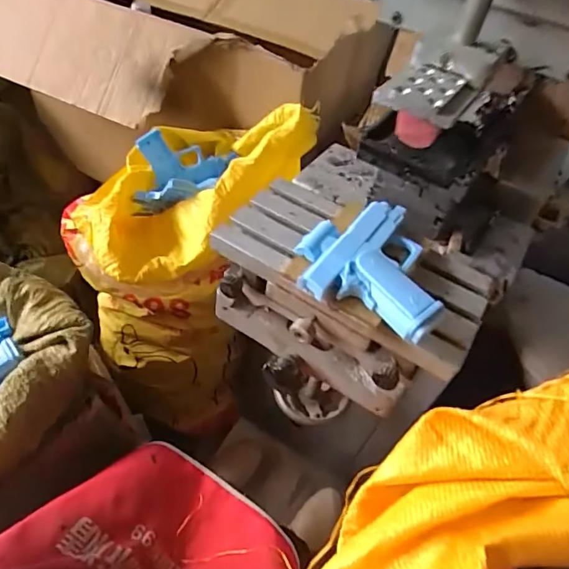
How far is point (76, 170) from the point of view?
1213 mm

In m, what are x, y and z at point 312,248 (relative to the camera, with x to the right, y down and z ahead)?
(0.023, -0.030, 0.394)

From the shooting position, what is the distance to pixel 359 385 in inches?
16.39

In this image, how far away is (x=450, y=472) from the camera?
0.316 meters

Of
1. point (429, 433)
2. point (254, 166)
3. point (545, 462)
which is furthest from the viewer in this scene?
point (254, 166)

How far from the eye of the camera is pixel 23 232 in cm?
111.7

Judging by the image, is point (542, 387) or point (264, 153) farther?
point (264, 153)

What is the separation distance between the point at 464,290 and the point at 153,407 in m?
0.735

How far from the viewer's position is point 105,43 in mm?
804

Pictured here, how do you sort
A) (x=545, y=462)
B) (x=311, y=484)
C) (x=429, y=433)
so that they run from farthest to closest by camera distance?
(x=311, y=484)
(x=429, y=433)
(x=545, y=462)

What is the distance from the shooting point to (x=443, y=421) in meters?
0.325

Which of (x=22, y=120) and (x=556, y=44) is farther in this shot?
(x=22, y=120)

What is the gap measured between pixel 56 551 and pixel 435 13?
0.669 meters

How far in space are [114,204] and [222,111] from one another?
33.8cm

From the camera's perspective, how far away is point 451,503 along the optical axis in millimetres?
299

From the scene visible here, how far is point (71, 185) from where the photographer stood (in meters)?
1.261

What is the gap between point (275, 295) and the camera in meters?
0.421

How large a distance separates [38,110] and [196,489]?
0.962m

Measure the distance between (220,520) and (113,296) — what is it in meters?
0.443

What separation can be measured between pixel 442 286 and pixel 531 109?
1.062 feet

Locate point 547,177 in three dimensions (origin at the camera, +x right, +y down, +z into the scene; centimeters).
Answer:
(38.1, -15.4, 70.2)

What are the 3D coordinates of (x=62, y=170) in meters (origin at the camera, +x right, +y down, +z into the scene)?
(-0.599, -0.306, 1.226)

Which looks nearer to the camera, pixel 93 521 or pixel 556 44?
pixel 556 44
